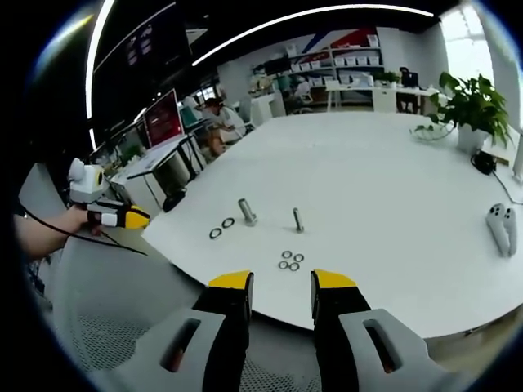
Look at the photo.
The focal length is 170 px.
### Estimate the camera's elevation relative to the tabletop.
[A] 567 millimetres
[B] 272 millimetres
[B]

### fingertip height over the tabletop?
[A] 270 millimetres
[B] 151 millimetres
[B]

